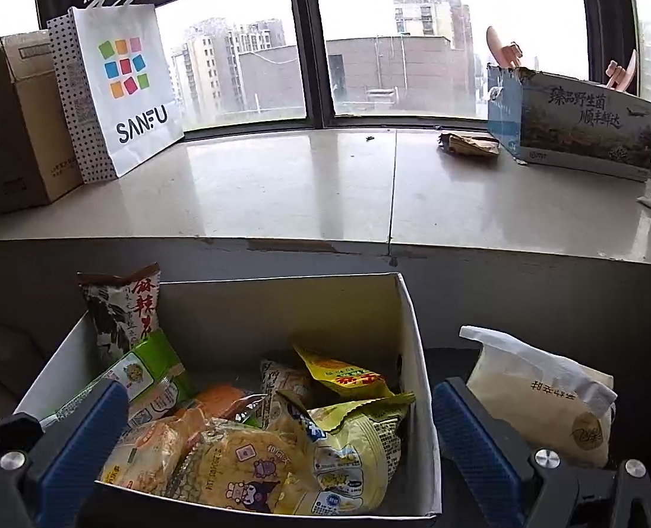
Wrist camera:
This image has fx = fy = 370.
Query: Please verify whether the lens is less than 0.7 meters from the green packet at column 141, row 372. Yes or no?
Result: yes
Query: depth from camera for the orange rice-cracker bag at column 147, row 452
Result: Around 214 millimeters.
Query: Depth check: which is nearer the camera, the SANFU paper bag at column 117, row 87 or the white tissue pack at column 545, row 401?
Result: Going with the white tissue pack.
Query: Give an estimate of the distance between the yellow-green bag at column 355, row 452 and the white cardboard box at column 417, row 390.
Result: I get 62 millimeters.
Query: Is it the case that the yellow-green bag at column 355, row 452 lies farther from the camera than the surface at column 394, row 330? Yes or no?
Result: no
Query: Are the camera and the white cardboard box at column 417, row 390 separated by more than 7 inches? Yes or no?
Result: yes
